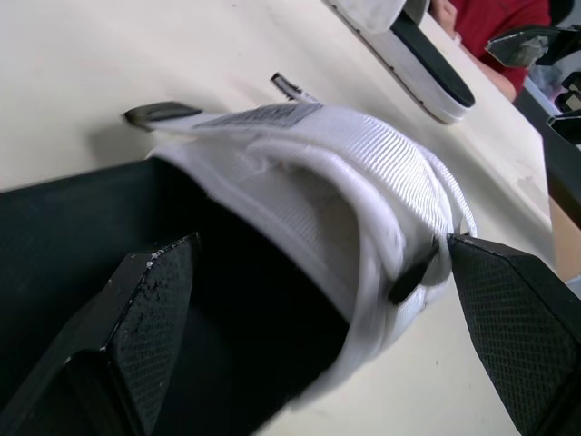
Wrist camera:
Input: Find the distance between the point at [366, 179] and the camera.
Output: 9.2cm
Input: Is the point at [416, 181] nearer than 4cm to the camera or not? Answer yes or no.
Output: no
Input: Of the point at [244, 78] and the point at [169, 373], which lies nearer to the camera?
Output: the point at [169, 373]
